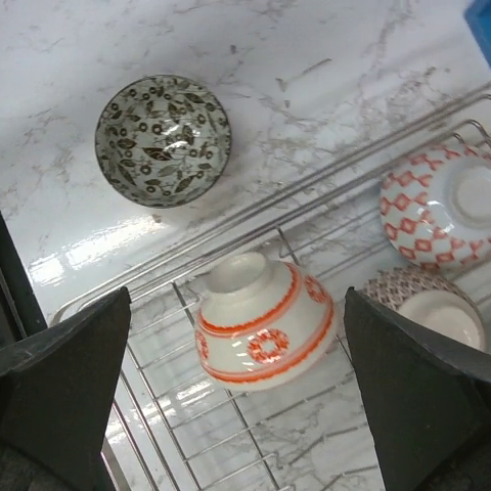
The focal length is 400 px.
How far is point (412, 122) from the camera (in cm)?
40.2
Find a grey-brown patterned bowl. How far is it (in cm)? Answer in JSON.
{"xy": [393, 286], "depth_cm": 32.7}
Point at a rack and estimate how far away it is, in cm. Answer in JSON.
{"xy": [184, 434], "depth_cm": 37.6}
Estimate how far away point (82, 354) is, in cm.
10.5
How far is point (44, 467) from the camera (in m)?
0.085
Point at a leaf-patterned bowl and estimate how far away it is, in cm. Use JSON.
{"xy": [164, 132], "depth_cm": 38.9}
